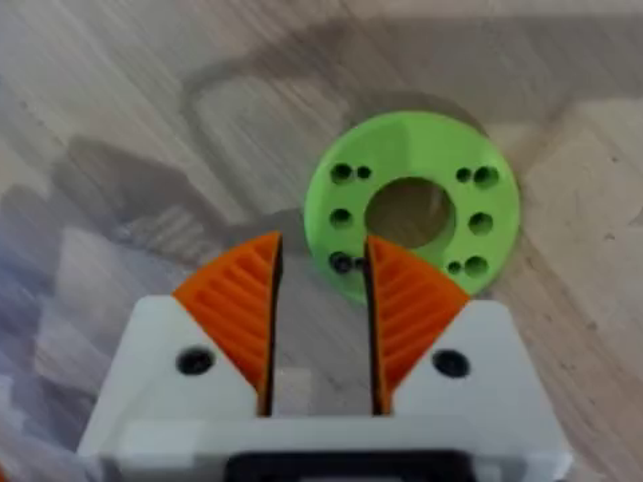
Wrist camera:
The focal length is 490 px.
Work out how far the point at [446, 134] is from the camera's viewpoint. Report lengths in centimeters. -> 19.5 centimeters.
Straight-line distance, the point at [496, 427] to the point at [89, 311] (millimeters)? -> 214 millimeters.
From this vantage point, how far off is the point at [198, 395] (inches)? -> 5.1 inches.
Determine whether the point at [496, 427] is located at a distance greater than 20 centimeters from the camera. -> No.
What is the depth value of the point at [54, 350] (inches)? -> 10.5 inches.
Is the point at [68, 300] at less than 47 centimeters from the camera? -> Yes.
